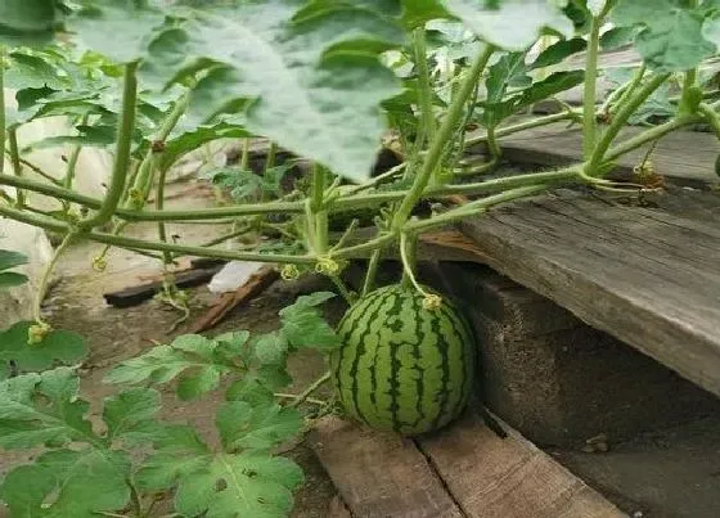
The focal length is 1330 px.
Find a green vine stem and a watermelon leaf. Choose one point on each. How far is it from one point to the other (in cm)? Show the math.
Green vine stem: at (441, 139), depth ≈ 128.9 cm
Watermelon leaf: at (180, 365), depth ≈ 146.8 cm
Difference across the image ≈ 36.3 cm
Depth difference = 146.8 − 128.9 = 17.9 cm
Total distance = √(difference across the image² + depth difference²) = √(36.3² + 17.9²) = 40.5 cm
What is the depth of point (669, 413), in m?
1.55
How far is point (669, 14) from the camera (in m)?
1.12
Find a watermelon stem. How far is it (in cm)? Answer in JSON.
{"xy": [409, 262], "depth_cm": 152.2}
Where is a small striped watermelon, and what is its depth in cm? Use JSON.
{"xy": [403, 361], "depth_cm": 147.2}
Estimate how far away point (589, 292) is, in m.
1.21
